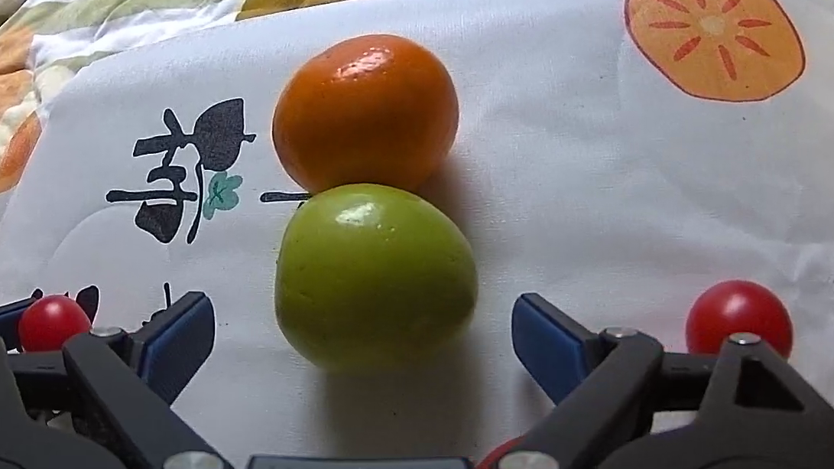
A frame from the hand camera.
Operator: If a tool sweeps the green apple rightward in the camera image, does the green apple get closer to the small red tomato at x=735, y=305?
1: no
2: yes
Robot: 2: yes
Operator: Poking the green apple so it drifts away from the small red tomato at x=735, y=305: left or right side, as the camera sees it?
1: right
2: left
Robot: 1: right
